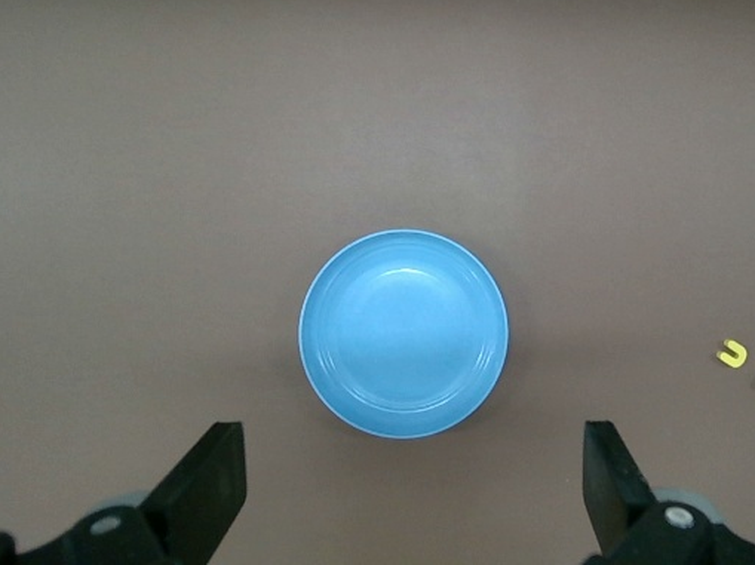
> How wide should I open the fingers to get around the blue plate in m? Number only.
0.196
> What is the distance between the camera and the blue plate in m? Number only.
0.559
